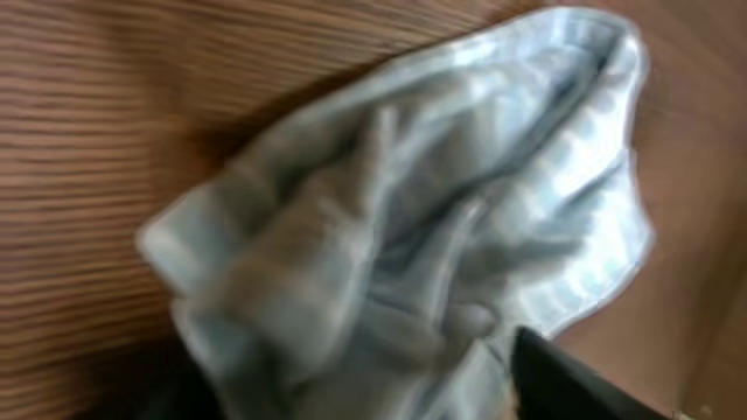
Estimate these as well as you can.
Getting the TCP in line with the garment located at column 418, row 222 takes fourteen millimetres right and eighteen millimetres up.
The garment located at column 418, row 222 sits one hundred sixteen millimetres from the camera.
